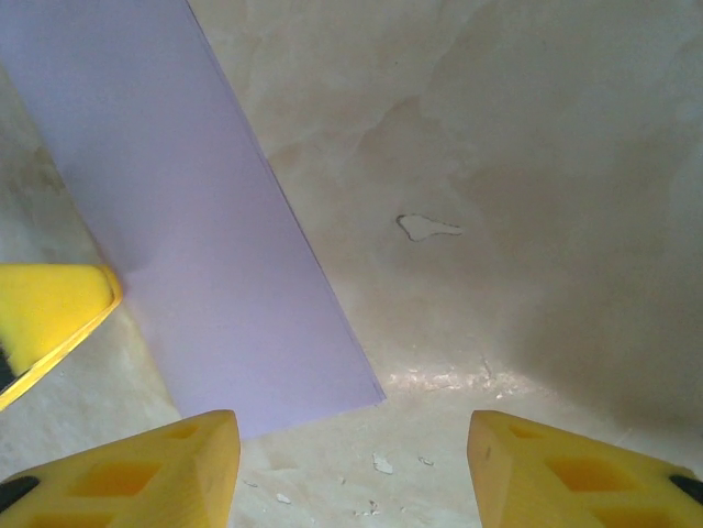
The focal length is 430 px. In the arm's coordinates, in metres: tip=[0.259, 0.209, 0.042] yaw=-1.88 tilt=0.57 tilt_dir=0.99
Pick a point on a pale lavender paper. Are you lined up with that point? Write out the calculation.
Pale lavender paper: at (121, 83)
Going straight down, the gripper lands at: (416, 364)
Error right in the image ~ -0.113 m
Error up in the image ~ 0.078 m
Image right, in the arm's axes = (cos(yaw), sin(yaw)) = (cos(-1.88), sin(-1.88)) = (-0.304, -0.953)
Image up, in the arm's axes = (-sin(yaw), cos(yaw)) = (0.953, -0.304)
Move = error right * image right + error up * image up = -0.113 * (-0.304, -0.953) + 0.078 * (0.953, -0.304) = (0.109, 0.084) m
Target = tip + move = (0.259, 0.209) + (0.109, 0.084) = (0.368, 0.293) m
Length of the move = sqrt(0.109**2 + 0.084**2) = 0.138 m
Lined up (within 0.02 m)? 0.138 >= 0.02, so no
